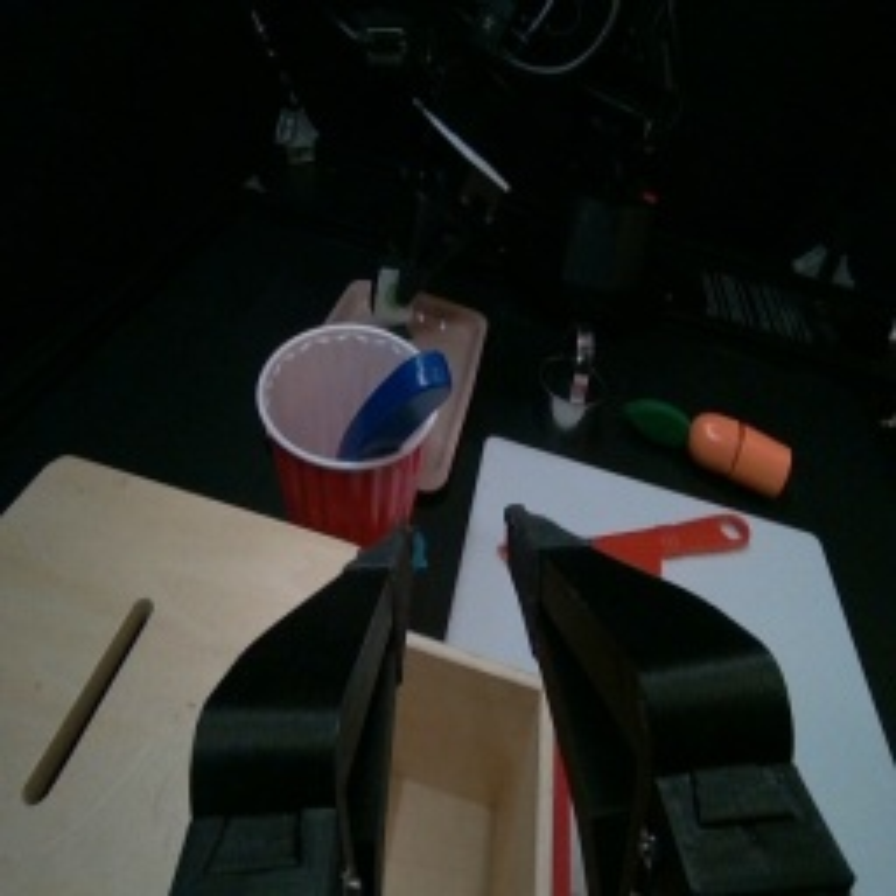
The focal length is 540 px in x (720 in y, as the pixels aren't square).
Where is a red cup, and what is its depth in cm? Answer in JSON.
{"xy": [348, 498], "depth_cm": 25.7}
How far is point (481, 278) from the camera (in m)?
0.563
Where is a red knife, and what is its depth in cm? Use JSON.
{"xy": [656, 544], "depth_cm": 36.3}
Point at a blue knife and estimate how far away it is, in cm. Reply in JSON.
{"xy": [407, 390], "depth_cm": 21.4}
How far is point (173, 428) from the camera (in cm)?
38.4
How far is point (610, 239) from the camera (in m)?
0.510
